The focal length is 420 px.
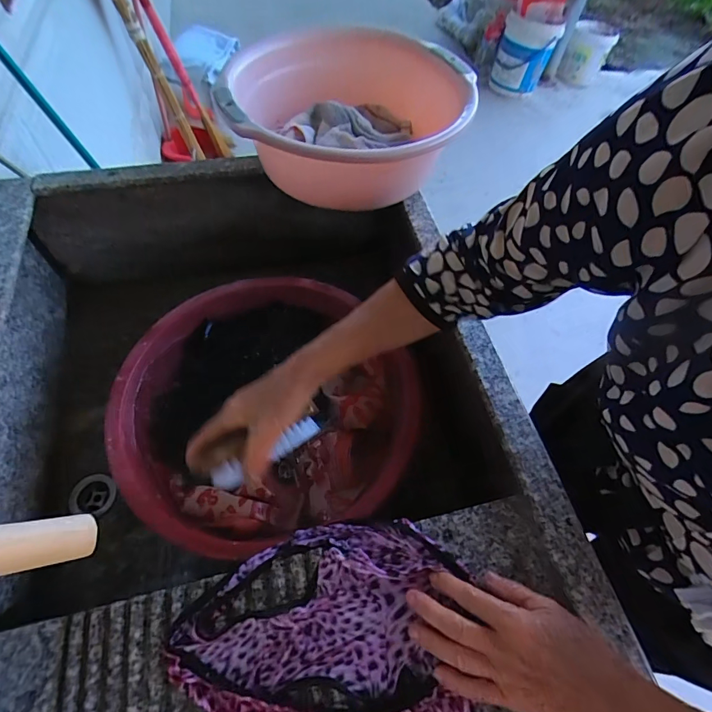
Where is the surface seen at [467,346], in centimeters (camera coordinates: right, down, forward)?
(12.6, -1.1, 47.3)

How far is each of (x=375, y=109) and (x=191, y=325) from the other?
1.456ft

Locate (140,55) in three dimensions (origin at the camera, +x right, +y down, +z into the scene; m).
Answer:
(-0.639, -0.890, 1.241)

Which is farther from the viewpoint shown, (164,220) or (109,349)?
(109,349)

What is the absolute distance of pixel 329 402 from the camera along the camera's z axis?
0.555 meters

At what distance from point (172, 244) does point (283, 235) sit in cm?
18.2

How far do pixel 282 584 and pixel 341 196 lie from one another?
450mm

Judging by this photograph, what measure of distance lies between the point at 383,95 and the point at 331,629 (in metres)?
0.713

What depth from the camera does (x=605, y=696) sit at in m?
0.292

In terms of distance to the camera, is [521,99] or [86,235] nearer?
[86,235]

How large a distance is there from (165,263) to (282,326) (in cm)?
26.7

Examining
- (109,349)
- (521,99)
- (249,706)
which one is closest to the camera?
(249,706)

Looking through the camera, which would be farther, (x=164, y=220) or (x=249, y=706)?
(x=164, y=220)

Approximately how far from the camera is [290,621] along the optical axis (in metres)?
0.375

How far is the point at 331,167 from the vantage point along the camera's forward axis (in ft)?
1.562

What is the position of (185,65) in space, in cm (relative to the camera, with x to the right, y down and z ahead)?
(-65.2, -110.5, 159.7)

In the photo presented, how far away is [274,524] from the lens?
0.477 m

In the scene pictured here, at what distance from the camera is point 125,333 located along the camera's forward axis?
747 mm

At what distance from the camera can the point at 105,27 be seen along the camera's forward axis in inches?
45.43

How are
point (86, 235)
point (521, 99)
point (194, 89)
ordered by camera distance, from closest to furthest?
point (86, 235)
point (194, 89)
point (521, 99)

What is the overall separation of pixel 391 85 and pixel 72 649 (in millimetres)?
798

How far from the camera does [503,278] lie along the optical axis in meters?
0.341

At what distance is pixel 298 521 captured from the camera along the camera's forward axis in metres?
0.491
